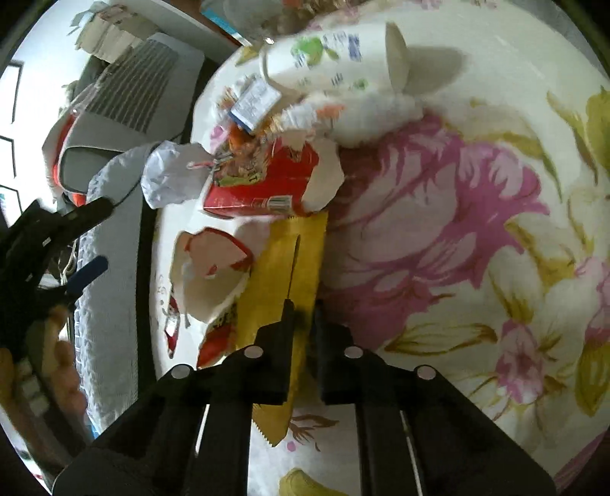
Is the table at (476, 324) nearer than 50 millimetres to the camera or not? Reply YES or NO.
NO
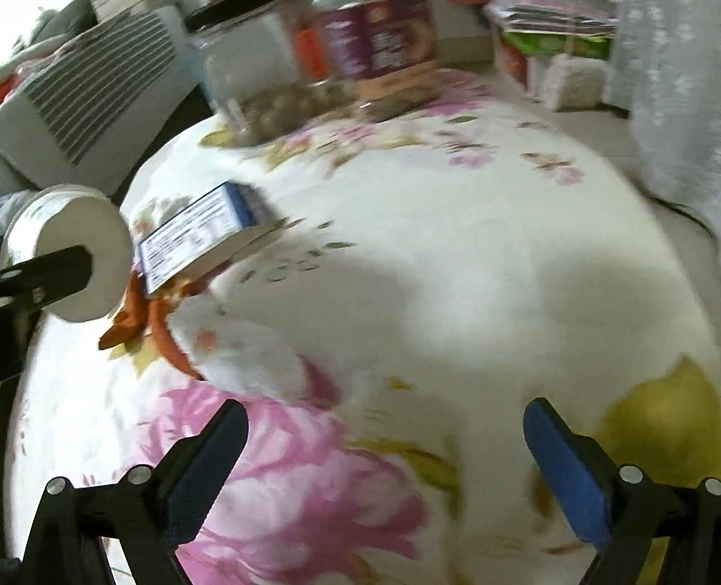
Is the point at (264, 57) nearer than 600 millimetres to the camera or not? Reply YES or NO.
YES
